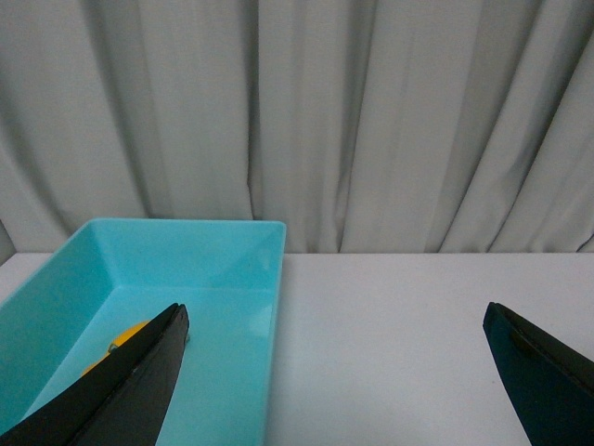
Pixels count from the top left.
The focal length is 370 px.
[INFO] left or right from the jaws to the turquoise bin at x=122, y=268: Left.
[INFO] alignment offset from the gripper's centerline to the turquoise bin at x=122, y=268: Left: 0.226 m; down: 0.206 m.
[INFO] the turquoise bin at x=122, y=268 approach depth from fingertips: 0.298 m.
